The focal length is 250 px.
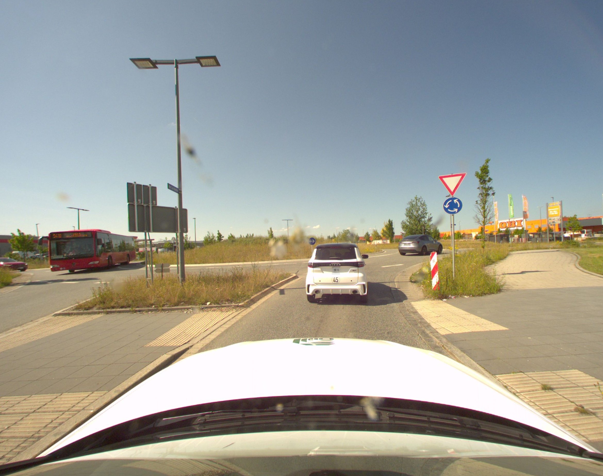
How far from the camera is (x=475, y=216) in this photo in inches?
672

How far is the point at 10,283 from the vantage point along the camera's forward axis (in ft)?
43.3

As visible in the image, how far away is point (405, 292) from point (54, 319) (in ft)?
28.1

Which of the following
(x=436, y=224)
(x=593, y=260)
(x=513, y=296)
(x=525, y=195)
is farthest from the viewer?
(x=436, y=224)

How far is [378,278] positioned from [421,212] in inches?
1986

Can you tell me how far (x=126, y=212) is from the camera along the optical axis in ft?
25.7

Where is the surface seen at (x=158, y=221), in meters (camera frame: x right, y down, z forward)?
(-4.85, -0.55, 8.73)

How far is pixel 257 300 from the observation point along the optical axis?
21.8 ft

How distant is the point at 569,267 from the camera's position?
883 cm

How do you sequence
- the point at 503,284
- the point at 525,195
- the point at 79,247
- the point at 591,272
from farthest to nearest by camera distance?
the point at 525,195 > the point at 79,247 > the point at 591,272 > the point at 503,284

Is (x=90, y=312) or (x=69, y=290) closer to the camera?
(x=90, y=312)

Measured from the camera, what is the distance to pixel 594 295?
5.20m

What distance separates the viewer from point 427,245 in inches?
743

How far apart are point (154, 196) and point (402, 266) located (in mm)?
10892

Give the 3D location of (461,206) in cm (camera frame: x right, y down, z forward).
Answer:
(538, -104, 823)

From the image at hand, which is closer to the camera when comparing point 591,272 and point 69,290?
point 591,272

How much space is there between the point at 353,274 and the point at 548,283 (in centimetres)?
559

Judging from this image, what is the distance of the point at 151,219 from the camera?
8541 millimetres

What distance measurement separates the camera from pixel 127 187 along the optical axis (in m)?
8.05

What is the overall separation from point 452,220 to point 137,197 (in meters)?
34.1

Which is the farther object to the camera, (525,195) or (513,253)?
(525,195)

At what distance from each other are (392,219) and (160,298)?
6293cm

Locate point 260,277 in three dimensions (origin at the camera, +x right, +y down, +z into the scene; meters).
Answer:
(-1.43, 1.39, 8.92)
